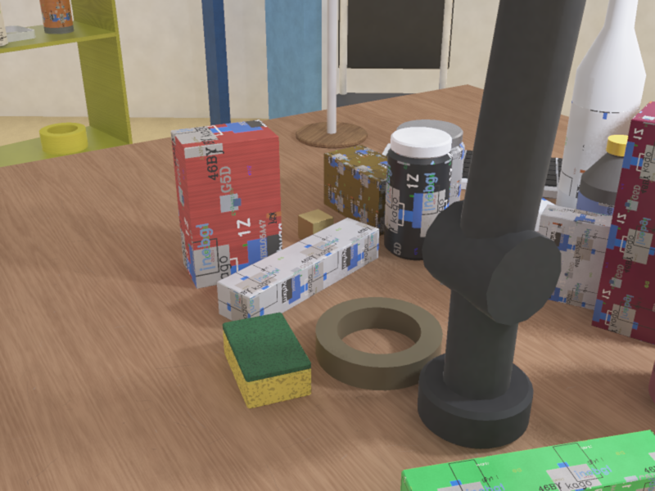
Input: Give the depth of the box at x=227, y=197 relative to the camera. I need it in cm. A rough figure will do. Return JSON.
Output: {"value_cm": 74}
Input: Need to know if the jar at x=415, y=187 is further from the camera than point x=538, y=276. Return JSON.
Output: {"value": true}
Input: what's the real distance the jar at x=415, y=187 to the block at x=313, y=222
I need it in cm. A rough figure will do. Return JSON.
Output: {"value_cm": 13}
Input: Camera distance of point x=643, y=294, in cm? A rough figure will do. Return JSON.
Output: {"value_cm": 67}
